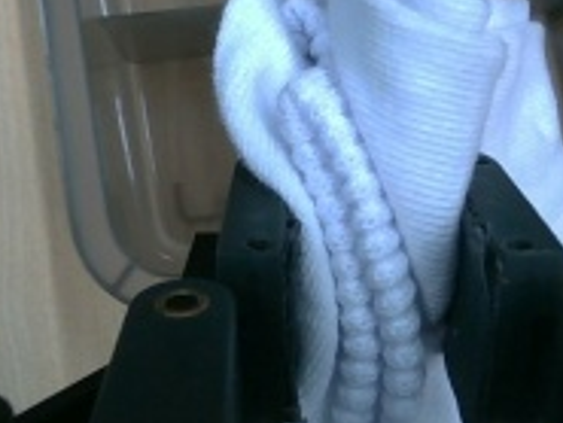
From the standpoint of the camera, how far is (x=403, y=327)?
0.089m

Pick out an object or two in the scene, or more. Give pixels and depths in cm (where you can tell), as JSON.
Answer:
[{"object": "box", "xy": [123, 168]}, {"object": "folded white sock", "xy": [394, 111], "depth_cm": 8.5}]

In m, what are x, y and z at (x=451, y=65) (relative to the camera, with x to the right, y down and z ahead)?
(0.022, -0.019, 0.082)

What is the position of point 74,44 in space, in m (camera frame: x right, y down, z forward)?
(-0.048, -0.040, 0.154)

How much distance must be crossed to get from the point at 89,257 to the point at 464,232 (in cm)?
9.4

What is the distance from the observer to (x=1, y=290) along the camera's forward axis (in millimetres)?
227

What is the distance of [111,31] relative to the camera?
0.645 feet

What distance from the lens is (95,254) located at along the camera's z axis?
15.3 cm

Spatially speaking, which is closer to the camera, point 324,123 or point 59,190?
point 324,123

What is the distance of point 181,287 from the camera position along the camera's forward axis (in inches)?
2.92

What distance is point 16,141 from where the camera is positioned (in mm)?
228

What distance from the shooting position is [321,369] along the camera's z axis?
9.2cm

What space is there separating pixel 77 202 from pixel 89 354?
0.093 metres

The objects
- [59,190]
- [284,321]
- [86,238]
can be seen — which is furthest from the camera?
[59,190]

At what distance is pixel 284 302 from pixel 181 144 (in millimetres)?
162

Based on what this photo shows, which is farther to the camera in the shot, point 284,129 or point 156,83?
point 156,83

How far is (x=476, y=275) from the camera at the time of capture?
8.2 cm
